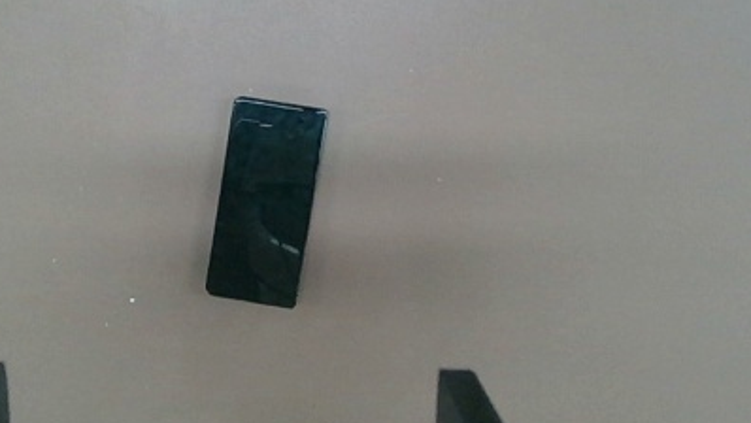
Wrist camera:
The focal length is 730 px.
- Do you know how wide the phone is?
- 0.071 m, roughly.
- What's the real length of the phone, longest dimension?
- It measures roughly 0.156 m.
